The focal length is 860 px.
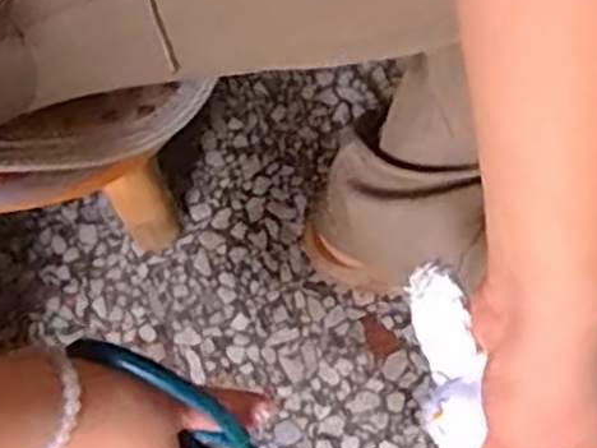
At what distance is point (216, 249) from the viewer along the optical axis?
606mm

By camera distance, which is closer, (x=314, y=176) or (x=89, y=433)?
(x=89, y=433)

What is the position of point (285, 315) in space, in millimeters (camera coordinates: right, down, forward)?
(-9, 62, 586)

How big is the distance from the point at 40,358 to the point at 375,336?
265 millimetres

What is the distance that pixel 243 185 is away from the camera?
2.035 feet

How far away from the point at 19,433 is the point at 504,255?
20.2 centimetres

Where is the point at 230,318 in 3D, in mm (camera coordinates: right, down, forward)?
(-46, 64, 590)

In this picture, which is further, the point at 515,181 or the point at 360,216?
the point at 360,216

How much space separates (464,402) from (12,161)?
269mm

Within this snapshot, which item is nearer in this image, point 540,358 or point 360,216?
point 540,358

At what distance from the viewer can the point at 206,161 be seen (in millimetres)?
629

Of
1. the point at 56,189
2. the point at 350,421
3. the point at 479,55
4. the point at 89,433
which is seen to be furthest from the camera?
the point at 350,421

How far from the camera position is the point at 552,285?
30.0 cm

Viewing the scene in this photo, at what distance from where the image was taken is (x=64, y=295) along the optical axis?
60.6 cm

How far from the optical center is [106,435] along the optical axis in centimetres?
37.1

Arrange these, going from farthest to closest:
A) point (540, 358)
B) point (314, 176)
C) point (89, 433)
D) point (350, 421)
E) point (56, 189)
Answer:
point (314, 176)
point (350, 421)
point (56, 189)
point (89, 433)
point (540, 358)

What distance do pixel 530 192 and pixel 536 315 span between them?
49 mm

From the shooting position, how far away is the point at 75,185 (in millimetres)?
480

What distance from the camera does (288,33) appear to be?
361 mm

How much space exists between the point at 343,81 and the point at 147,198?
0.577ft

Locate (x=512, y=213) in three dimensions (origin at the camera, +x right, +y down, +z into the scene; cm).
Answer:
(7.7, -0.4, 30.8)

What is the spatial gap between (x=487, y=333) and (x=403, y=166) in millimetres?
150

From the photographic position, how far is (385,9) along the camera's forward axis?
0.347m
